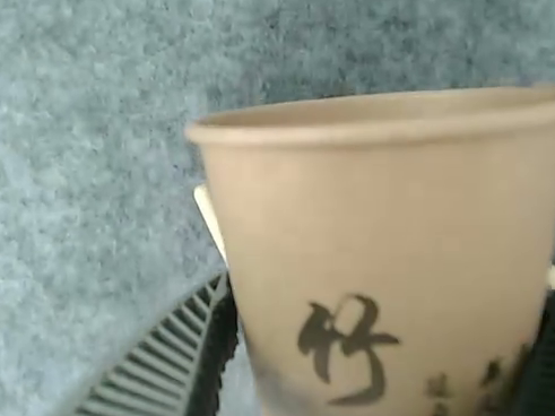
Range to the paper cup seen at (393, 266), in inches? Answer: Roughly 2.9 in
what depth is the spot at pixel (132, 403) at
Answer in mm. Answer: Roughly 83 mm
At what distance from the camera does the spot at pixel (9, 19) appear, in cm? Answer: Roughly 13.7 cm
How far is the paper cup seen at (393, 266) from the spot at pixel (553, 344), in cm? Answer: Roughly 3.9 cm
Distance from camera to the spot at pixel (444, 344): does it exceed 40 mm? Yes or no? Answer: Yes
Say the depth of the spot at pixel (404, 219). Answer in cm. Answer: Roughly 7.1 cm
